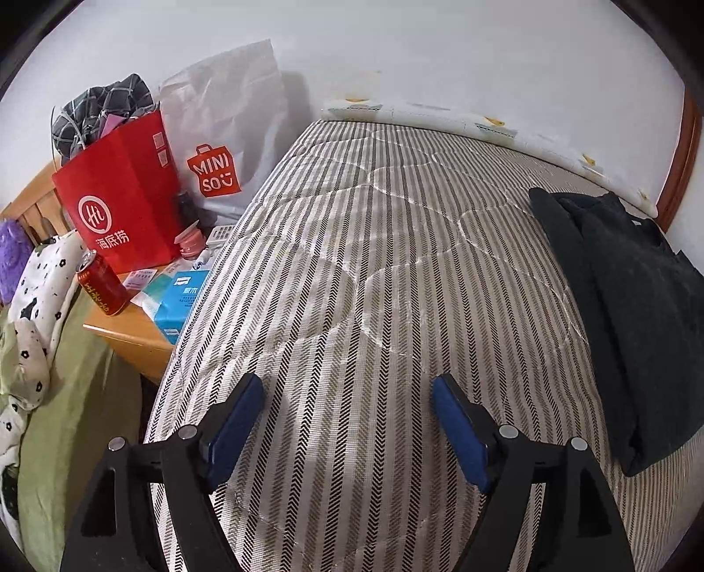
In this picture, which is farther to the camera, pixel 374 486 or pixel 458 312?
pixel 458 312

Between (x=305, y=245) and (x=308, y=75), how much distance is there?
0.391m

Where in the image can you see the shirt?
(628,316)

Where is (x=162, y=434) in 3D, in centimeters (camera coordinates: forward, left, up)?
(9.5, 8.9, -6.3)

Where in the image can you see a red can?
(100,285)

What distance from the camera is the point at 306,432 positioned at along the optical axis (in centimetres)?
10.3

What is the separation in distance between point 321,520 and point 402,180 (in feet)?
0.861

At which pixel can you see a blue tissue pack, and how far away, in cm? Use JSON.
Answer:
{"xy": [181, 303], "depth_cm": 27.9}

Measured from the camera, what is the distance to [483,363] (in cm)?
12.2

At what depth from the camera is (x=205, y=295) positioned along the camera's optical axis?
0.149 metres

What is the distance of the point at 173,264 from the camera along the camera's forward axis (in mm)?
402

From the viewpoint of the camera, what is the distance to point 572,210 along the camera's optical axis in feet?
0.628

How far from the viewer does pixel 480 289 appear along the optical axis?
0.500 feet

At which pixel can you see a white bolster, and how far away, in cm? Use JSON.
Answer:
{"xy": [462, 123], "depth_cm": 34.2}

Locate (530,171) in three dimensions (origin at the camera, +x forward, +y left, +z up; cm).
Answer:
(29.7, -26.7, 19.3)

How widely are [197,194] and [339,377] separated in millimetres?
440

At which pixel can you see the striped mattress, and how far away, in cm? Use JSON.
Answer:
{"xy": [396, 264], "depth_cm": 16.4}

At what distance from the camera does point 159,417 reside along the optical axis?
101mm

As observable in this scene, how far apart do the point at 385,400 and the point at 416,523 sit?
2.23 inches

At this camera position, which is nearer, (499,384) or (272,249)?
(499,384)

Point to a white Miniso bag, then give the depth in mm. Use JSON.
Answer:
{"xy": [220, 144], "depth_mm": 327}

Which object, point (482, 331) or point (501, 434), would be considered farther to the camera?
point (482, 331)

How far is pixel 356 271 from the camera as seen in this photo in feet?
0.525
